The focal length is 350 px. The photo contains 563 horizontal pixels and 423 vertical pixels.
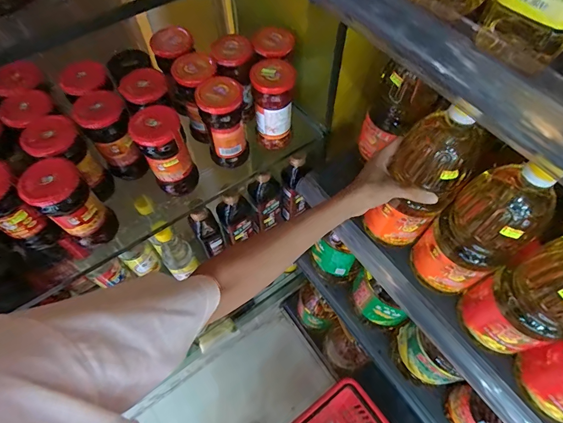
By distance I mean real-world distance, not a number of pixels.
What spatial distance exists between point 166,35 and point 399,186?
0.411 meters

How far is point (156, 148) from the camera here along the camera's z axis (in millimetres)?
451

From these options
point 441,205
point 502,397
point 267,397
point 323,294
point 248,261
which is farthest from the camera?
point 267,397

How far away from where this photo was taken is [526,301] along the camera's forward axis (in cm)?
44.0

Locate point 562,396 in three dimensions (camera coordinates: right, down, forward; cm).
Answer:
(34.4, 22.6, 42.7)

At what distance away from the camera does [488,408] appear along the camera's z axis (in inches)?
27.05

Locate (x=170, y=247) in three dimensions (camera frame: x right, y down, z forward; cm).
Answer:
(-21.3, 7.0, 67.2)

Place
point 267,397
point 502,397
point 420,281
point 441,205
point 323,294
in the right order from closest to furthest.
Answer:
point 441,205
point 420,281
point 502,397
point 323,294
point 267,397

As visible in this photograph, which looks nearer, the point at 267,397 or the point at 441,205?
the point at 441,205

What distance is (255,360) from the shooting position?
130.8 centimetres

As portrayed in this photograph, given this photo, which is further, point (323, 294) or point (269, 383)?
point (269, 383)

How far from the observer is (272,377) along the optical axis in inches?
50.02

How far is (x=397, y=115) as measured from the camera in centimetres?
58.8

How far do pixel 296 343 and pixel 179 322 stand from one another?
3.483ft

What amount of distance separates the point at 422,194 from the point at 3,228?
0.536 meters

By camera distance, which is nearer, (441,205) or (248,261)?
(248,261)

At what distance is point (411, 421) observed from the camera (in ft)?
3.539

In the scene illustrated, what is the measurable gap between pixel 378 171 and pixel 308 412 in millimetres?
588

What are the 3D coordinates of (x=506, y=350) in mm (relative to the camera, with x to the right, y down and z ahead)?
(314, 193, 487)

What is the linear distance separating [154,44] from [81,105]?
0.154 m

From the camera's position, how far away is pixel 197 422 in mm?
1212

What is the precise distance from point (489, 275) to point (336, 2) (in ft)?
1.349

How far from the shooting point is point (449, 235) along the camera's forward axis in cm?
49.1
